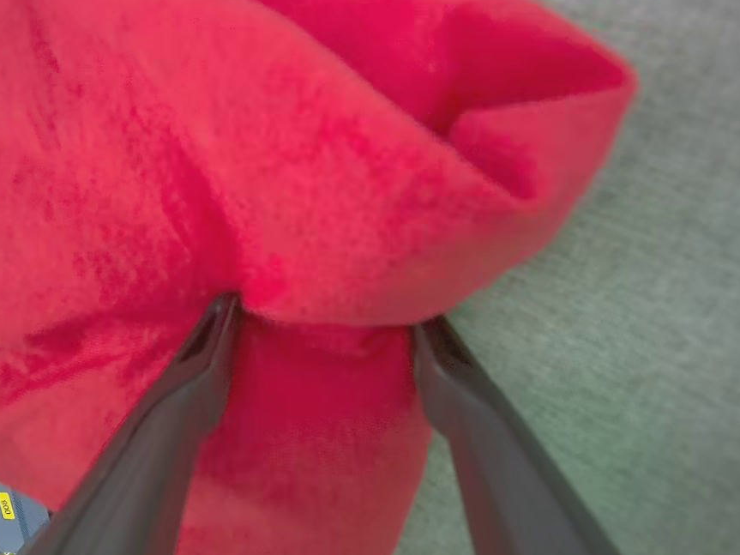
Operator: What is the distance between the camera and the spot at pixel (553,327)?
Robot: Around 0.085 m.
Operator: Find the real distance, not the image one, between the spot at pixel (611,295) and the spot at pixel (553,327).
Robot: I'd say 0.012 m.
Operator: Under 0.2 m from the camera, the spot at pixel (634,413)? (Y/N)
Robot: Y
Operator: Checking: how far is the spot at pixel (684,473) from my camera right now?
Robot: That's 0.083 m.
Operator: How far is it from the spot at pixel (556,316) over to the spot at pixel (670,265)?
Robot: 0.020 m
